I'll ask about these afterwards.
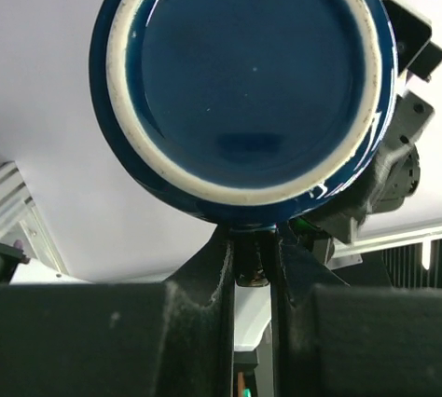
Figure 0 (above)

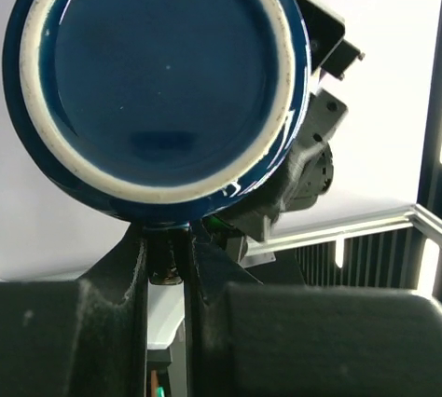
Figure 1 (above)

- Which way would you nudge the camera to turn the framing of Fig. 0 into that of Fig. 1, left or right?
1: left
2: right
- 2
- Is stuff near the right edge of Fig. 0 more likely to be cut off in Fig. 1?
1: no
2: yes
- 1
